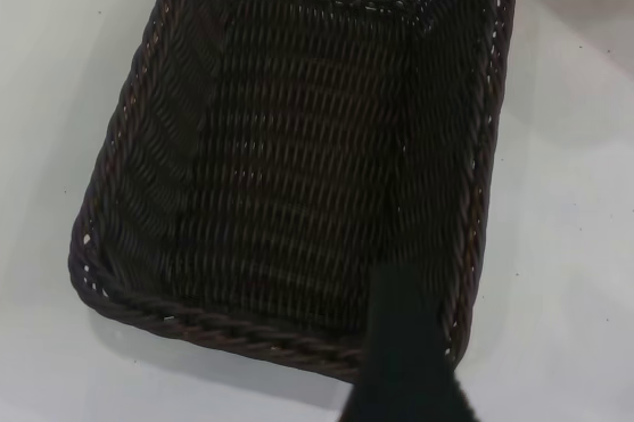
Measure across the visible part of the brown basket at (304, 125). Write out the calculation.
True size ≈ 20.3 cm
Edge pixels: (130, 74), (492, 161)
Size in the image = √((492 - 130)² + (161 - 74)²) = 372 px
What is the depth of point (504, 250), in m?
0.462
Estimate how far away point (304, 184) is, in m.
0.456
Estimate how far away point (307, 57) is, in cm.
49.5
